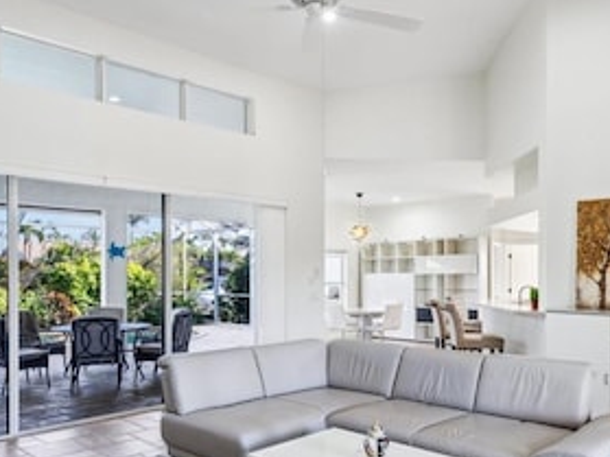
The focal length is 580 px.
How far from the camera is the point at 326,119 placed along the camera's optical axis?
25.8 feet

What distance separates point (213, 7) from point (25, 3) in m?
1.58

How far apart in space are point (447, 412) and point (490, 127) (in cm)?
444

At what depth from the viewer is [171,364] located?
4.16 meters

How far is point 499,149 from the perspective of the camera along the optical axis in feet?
22.4

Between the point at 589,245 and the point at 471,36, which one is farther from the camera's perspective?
the point at 471,36

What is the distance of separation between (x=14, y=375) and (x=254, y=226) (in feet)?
10.0

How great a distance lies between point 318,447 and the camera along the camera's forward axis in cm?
312

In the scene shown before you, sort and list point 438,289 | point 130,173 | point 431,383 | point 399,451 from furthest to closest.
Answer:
point 438,289 → point 130,173 → point 431,383 → point 399,451

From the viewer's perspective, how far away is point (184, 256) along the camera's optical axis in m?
6.49

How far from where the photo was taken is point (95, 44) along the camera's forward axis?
19.0ft

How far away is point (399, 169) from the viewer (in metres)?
8.24

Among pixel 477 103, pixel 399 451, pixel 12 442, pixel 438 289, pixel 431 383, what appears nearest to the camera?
pixel 399 451

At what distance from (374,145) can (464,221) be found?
4.71 metres

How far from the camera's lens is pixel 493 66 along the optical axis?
709 centimetres

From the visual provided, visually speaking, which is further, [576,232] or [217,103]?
[217,103]

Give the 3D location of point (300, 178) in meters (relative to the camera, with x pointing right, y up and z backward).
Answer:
(-0.01, 0.61, -7.47)

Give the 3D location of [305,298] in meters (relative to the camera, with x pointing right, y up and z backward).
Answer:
(0.04, -0.92, -7.47)

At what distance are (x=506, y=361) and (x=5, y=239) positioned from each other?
4237 millimetres

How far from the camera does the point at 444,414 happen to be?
372 cm

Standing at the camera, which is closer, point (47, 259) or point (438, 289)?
point (47, 259)

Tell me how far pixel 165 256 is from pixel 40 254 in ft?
4.04

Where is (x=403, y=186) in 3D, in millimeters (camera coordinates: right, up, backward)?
(1726, 681, -9893)
